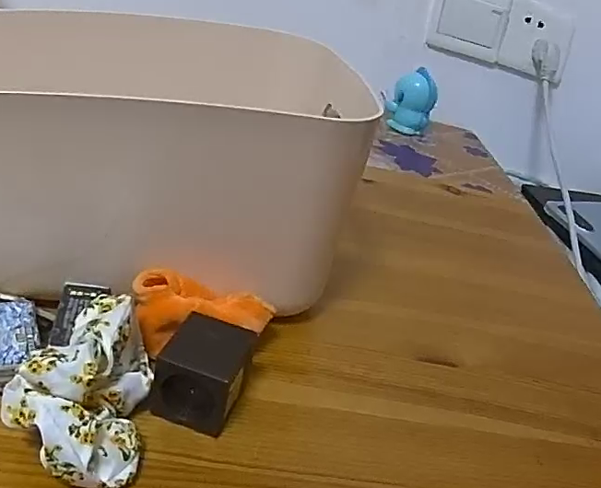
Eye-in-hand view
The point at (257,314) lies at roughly 328 millimetres from the camera.
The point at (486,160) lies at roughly 705 millimetres from the camera.
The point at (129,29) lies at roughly 453 millimetres from the camera.
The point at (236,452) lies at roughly 278 millimetres from the camera.
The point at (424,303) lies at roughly 419 millimetres from the camera.
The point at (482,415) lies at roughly 337 millimetres from the camera.
